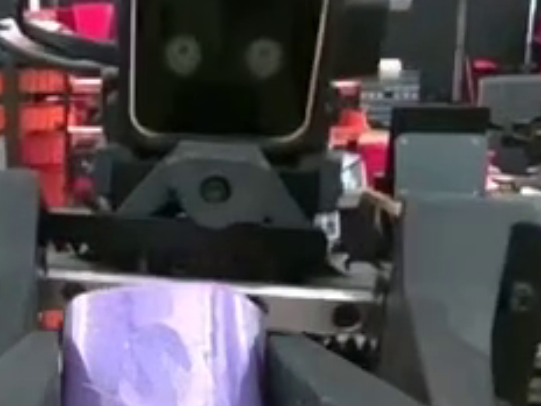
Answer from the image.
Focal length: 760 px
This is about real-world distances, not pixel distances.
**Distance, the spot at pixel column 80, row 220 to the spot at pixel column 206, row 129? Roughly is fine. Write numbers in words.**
Thirty-nine millimetres

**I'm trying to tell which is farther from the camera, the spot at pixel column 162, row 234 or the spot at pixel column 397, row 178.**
The spot at pixel column 397, row 178

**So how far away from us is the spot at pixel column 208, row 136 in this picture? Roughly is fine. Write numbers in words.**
One hundred eighty-six millimetres

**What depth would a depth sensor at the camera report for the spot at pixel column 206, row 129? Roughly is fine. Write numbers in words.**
One hundred eighty-six millimetres

